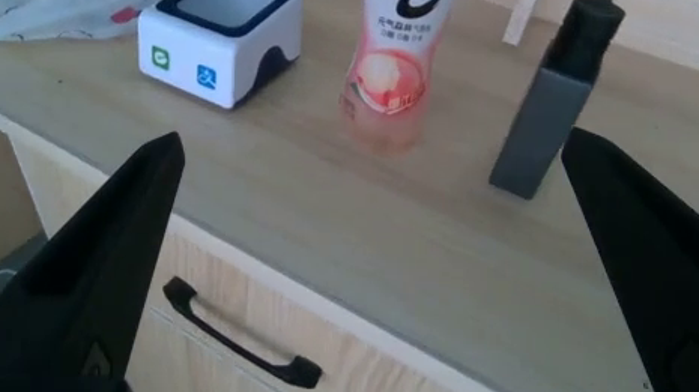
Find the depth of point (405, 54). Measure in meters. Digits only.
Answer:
0.322
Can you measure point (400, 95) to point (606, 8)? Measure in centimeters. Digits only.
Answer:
13.4
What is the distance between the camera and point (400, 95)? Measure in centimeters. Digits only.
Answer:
34.1
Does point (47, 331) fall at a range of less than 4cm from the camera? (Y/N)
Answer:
N.
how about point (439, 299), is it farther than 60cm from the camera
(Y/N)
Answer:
N.
